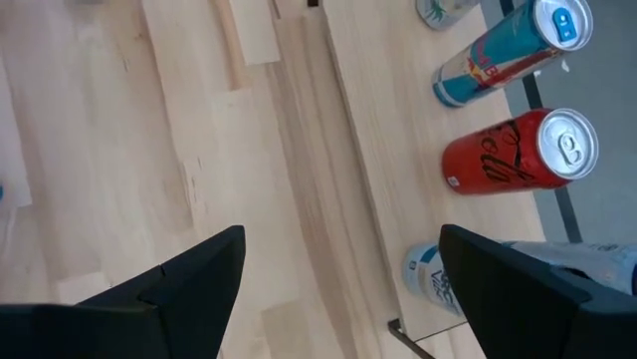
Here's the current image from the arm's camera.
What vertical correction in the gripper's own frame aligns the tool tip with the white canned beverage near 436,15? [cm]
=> Up 10.2 cm
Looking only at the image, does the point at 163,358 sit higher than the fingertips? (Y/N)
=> N
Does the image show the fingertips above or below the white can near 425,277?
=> Above
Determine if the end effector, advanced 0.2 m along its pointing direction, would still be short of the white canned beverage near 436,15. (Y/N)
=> Y
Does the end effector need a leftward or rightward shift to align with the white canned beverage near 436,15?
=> Right
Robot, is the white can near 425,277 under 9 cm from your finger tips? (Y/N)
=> N
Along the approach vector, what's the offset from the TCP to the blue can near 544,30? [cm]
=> About 16.5 cm
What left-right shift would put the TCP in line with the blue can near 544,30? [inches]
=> Right 6.3 in
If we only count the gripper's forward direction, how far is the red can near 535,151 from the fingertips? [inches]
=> About 5.4 in
